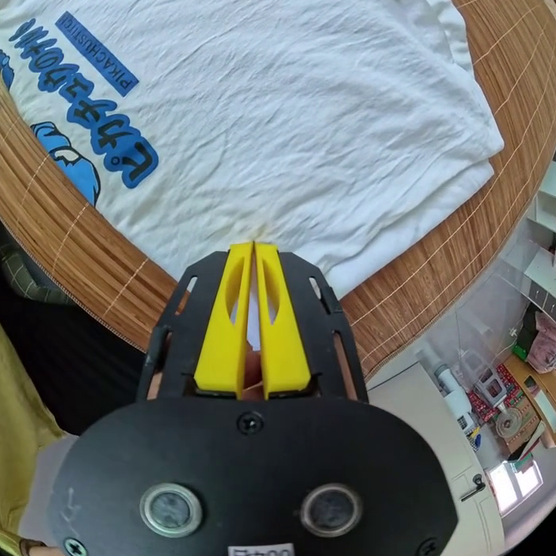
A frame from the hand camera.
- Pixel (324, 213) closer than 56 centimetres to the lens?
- yes
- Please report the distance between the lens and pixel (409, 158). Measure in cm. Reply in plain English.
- The image puts pixel (409, 158) at a depth of 22.1 centimetres.
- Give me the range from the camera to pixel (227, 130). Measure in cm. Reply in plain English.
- Measured from the camera, pixel (227, 130) is 18.0 centimetres away.
